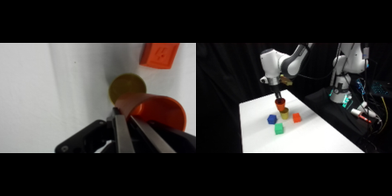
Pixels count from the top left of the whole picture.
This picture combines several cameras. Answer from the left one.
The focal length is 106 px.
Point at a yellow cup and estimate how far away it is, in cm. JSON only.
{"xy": [127, 87], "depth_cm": 22.0}
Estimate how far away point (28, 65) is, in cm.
30.5
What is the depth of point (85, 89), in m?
0.31
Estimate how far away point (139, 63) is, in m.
0.28
